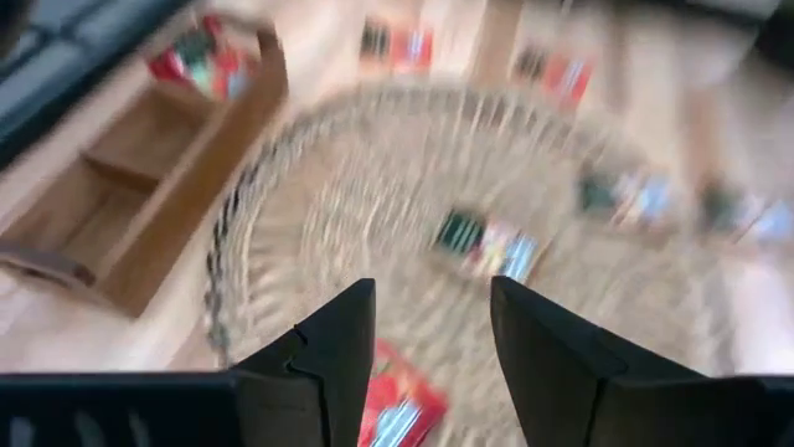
can u tell if the red sachet located at (396, 411) is left or right of gripper
=> left
How far above or below the gripper's pointing line is the red sachet located at (396, 411) in the wrist camera image in inches?
=> down 5.0 inches
How far should the end effector advance along its axis to be level with the red sachet located at (396, 411) in inches?
=> 3.5 inches
